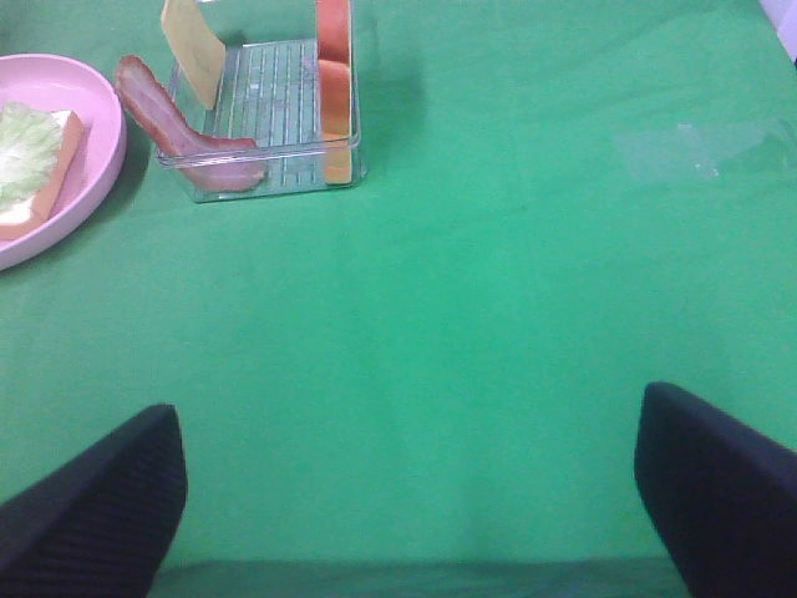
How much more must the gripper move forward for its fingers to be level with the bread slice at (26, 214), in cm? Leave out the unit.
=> 30.0
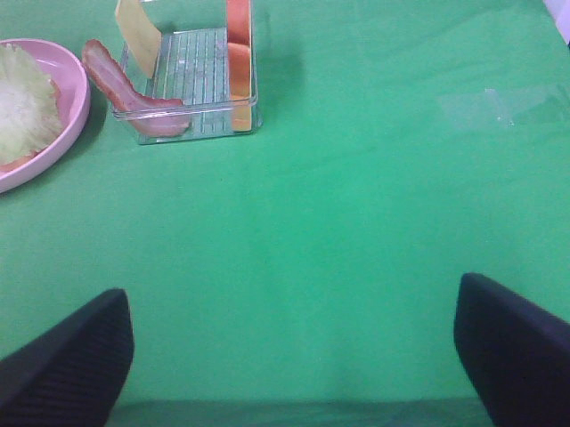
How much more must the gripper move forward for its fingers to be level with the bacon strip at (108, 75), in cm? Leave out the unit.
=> 30.5
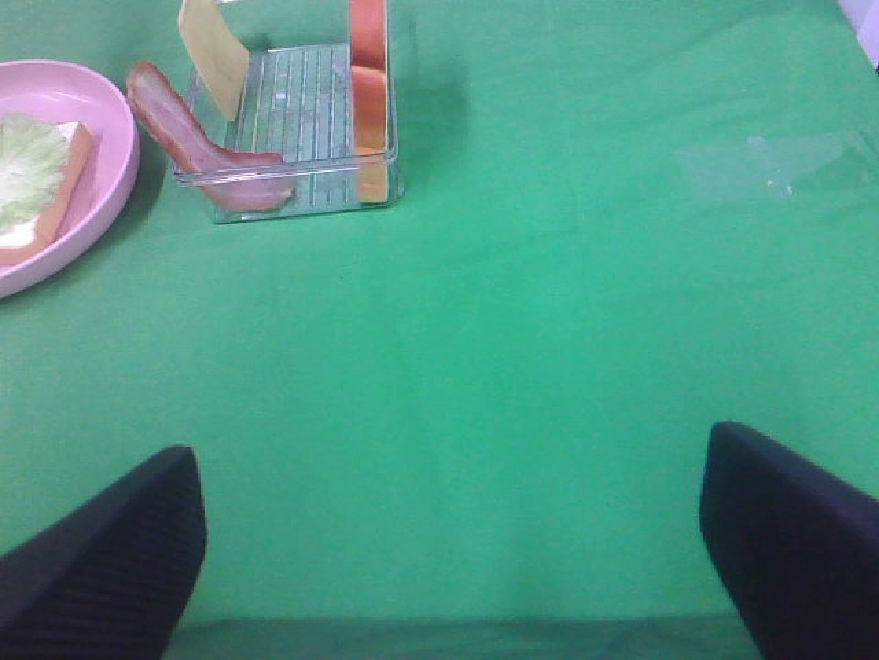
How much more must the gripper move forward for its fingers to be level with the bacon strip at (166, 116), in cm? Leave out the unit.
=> 30.4
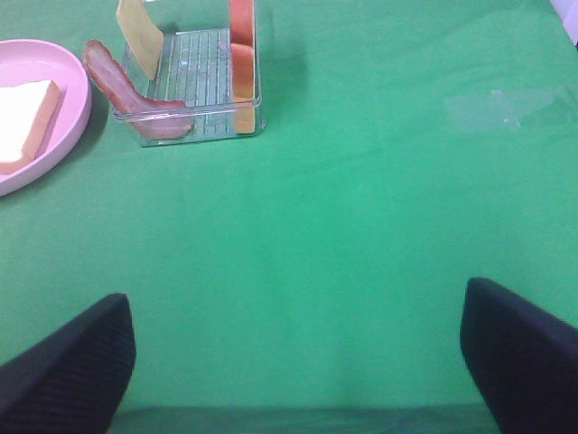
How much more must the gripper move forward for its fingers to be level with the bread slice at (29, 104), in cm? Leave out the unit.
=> 35.0
